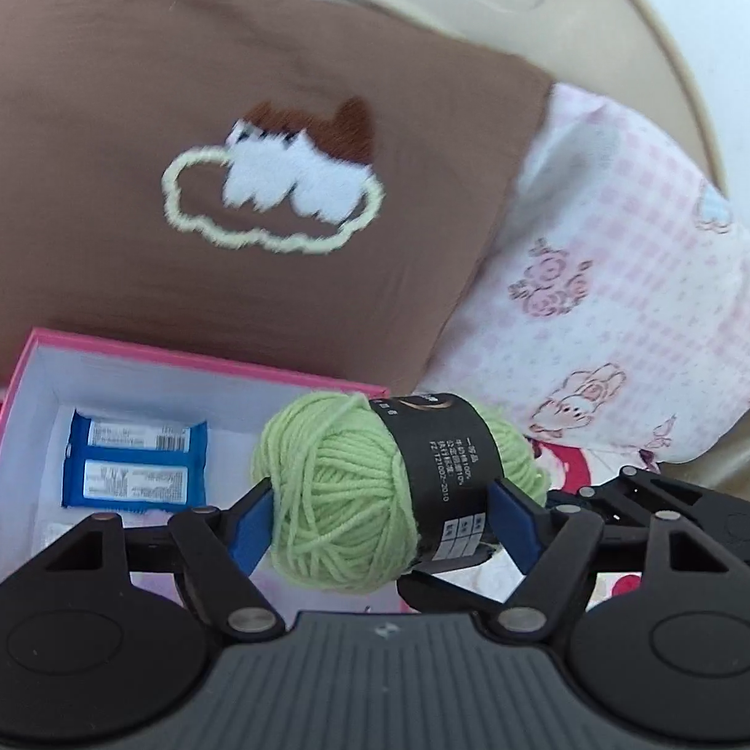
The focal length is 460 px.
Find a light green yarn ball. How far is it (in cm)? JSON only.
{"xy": [330, 456], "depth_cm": 13.9}
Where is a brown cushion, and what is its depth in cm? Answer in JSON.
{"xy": [39, 123], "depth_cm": 21.9}
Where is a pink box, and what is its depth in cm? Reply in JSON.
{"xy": [63, 373], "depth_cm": 29.9}
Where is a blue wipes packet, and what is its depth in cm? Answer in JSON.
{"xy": [138, 467], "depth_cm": 32.9}
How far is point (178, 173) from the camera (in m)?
0.27
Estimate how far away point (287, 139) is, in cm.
27.5
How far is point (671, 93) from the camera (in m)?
0.34
